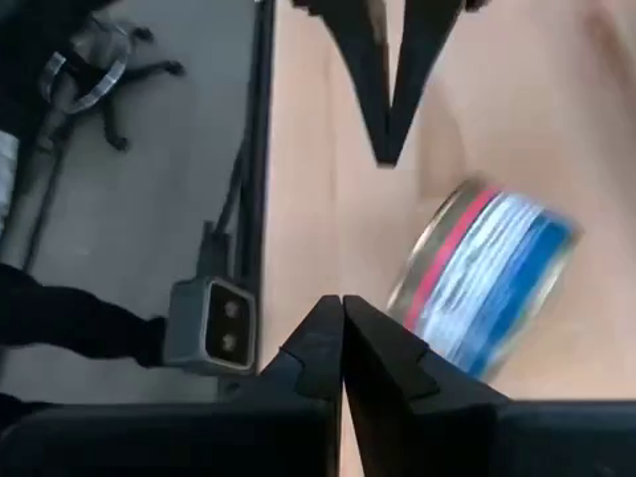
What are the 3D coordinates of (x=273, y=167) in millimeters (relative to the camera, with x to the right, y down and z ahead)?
(-32, -51, 310)

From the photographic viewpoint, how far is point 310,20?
365mm

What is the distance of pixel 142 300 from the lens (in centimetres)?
139.3

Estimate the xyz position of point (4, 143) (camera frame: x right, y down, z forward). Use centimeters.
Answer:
(-136.3, -41.2, 180.9)

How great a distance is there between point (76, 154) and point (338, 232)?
77.62 inches

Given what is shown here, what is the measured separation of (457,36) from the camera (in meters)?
0.299

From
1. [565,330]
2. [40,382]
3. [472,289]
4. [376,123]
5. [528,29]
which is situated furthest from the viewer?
[40,382]

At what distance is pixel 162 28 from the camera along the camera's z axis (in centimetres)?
204.5

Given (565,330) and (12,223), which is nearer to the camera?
(565,330)

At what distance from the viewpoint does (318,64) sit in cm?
33.7

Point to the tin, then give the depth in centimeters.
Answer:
(482, 277), 14.6 centimeters

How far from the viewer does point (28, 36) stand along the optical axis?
6.028 ft

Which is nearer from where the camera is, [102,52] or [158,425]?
[158,425]

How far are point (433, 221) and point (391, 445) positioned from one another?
110mm

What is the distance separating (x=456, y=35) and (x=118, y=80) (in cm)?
192.8

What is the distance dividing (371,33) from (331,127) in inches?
5.62

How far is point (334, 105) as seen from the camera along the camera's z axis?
0.313 metres

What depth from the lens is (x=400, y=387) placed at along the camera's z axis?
0.062 meters
